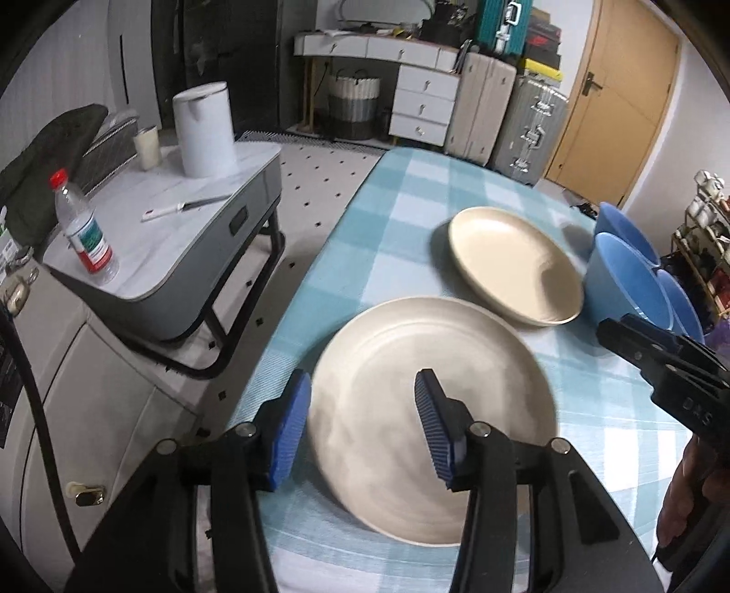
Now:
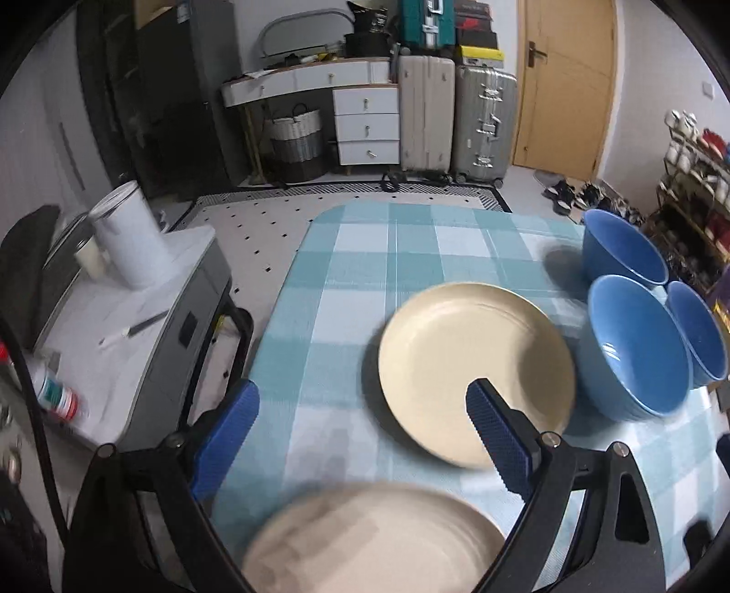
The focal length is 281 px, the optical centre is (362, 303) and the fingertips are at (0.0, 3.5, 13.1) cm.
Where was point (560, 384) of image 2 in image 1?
[572, 295]
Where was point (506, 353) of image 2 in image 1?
[533, 266]
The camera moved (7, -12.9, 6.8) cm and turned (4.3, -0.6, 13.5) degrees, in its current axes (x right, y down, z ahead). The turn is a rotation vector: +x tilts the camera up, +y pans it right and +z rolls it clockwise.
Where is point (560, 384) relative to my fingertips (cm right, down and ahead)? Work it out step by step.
In image 1: (572, 295)
Lens distortion: too large to triangulate
Estimated depth ≈ 21.5 cm
Right of the camera ≈ 19.2 cm
Down from the camera ≈ 7.9 cm
From the fingertips = (right, down, depth) - fingertips = (19.2, 7.9, 21.5) - (0.0, 3.5, 13.1) = (19.2, 4.4, 8.4) cm
Between the fingers? no
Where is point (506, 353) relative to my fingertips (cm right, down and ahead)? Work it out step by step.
In image 1: (533, 266)
Lens distortion: too large to triangulate
Estimated depth ≈ 26.2 cm
Right of the camera ≈ 15.0 cm
Down from the camera ≈ 5.2 cm
From the fingertips = (right, down, depth) - fingertips = (15.0, 5.2, 26.2) - (0.0, 3.5, 13.1) = (15.0, 1.7, 13.1) cm
Between the fingers? no
